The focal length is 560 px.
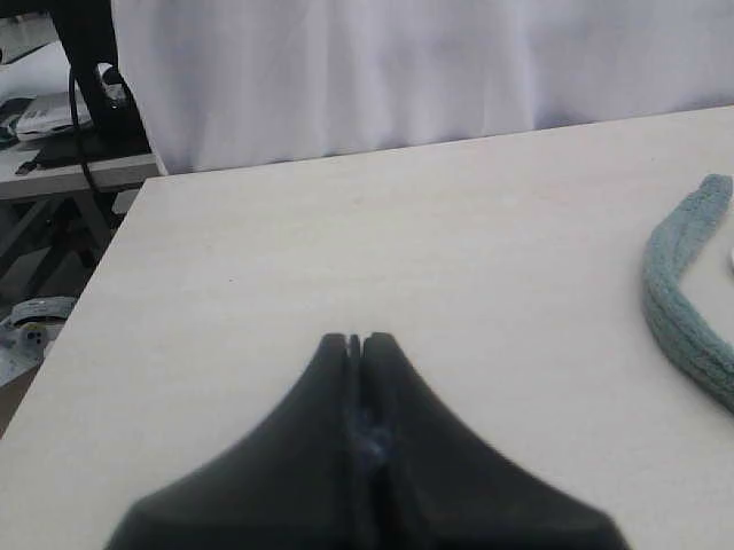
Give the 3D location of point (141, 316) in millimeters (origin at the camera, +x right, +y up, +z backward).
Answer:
(-181, -55, -460)

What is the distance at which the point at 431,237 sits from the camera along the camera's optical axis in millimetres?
511

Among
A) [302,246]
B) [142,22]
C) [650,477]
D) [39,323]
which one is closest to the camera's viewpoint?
[650,477]

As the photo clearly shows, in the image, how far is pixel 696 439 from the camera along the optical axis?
1.022ft

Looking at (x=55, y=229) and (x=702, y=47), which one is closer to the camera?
(x=702, y=47)

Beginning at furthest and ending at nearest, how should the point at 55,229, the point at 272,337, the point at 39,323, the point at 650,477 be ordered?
the point at 55,229, the point at 39,323, the point at 272,337, the point at 650,477

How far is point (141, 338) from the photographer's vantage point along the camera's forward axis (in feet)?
1.431

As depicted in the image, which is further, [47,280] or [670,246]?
[47,280]

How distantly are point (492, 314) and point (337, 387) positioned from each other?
0.340 meters

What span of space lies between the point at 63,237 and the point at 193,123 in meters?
1.681

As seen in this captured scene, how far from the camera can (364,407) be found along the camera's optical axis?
0.101 metres

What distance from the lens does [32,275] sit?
2024mm

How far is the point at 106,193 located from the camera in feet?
2.666

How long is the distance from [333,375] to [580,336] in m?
0.331

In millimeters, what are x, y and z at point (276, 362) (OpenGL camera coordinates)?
(-62, -80, -398)

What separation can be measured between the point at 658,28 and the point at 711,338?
1.419 feet

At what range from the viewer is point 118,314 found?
467mm

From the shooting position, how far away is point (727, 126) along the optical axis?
63.5 centimetres

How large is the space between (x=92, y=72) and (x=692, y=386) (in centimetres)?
75.9

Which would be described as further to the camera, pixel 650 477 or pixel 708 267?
pixel 708 267

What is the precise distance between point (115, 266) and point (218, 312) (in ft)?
0.476

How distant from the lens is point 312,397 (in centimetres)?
8.7

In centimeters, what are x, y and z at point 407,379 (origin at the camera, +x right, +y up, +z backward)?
(0.7, -2.2, -9.3)
